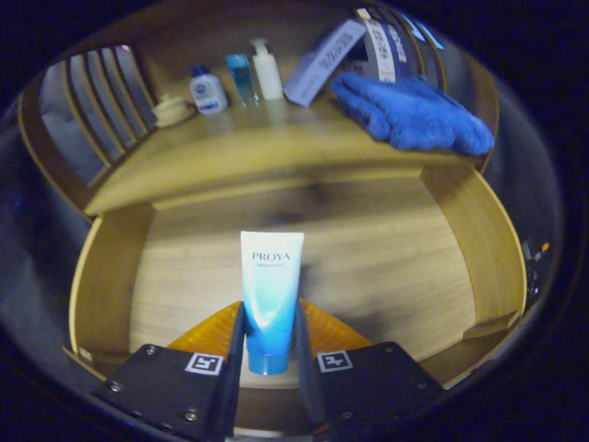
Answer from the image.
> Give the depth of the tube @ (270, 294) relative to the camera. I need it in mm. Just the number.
124
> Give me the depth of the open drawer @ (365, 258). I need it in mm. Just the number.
232
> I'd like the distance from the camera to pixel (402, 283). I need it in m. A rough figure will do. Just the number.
0.21
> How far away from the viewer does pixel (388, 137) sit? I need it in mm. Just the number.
165
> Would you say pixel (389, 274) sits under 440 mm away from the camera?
Yes
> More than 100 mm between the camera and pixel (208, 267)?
Yes
